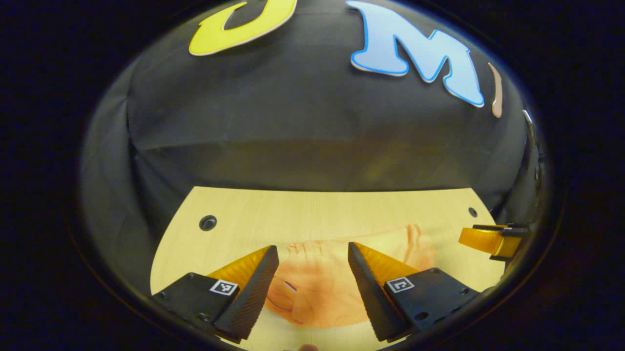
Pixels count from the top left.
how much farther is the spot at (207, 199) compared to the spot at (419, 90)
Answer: ~0.195 meters
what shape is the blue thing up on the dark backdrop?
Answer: like a letter m
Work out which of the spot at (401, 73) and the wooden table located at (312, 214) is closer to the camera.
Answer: the spot at (401, 73)
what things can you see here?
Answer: a light wooden table with a peach-orange piece of fabric on it, black and yellow gripper parts, and big colourful letters on a dark backdrop.
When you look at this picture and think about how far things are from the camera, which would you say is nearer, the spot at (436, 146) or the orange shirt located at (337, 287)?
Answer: the orange shirt located at (337, 287)
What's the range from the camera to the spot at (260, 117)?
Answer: ~0.340 meters
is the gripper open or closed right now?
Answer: it's open
